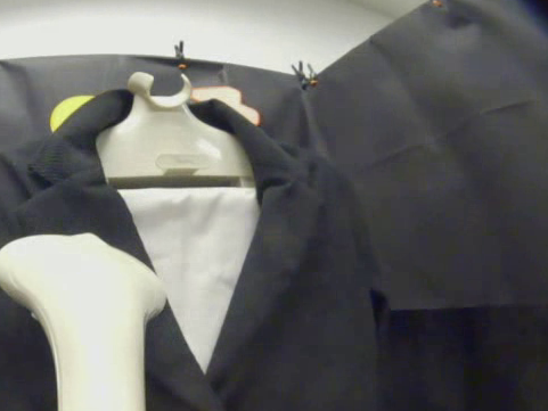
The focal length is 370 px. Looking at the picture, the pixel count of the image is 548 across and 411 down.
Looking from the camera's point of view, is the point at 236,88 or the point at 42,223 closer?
the point at 42,223

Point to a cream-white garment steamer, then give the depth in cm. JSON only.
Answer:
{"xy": [93, 384], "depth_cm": 8.8}

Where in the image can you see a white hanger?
(173, 144)

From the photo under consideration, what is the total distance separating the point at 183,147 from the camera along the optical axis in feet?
1.088

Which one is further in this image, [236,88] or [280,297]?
[236,88]

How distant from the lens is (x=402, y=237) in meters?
0.837

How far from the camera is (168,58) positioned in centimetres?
97.3

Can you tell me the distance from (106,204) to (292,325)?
0.180 meters

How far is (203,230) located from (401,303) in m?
0.669

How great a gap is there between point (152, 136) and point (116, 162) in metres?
0.050

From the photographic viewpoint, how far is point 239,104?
3.423 ft

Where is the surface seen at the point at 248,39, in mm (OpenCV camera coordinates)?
(-9, -695, 1220)

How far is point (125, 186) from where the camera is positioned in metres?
0.285

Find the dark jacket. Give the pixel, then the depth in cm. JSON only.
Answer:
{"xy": [292, 350], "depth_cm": 27.6}

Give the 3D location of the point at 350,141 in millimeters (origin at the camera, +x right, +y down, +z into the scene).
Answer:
(235, -213, 1033)

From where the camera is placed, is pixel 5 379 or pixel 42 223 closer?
pixel 5 379

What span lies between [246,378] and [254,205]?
0.526ft

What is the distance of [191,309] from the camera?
0.253 m

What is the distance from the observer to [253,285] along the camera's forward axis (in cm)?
26.9

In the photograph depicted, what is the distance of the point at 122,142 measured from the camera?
1.000 ft
